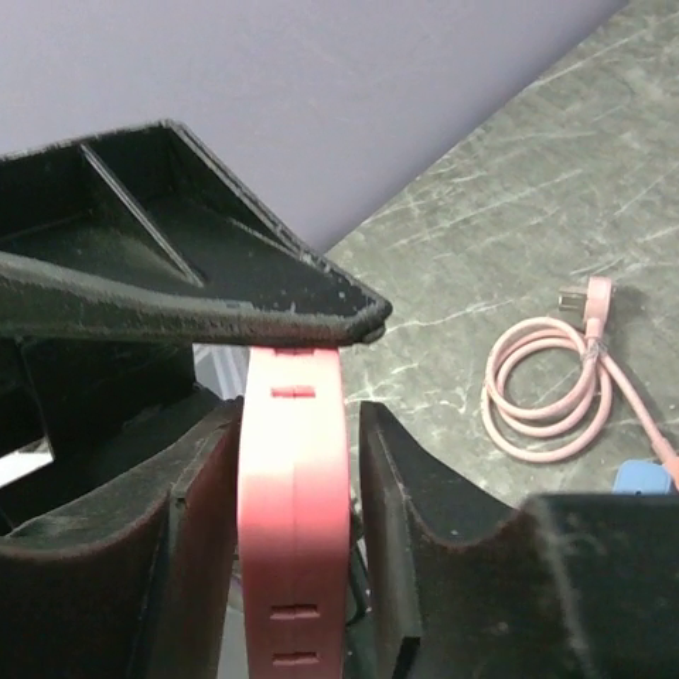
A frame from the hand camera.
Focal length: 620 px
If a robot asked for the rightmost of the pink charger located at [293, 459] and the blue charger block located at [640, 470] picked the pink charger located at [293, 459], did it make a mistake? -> yes
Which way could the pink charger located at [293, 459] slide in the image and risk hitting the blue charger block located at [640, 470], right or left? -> right
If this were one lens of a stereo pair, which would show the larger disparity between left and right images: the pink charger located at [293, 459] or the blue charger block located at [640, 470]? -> the pink charger
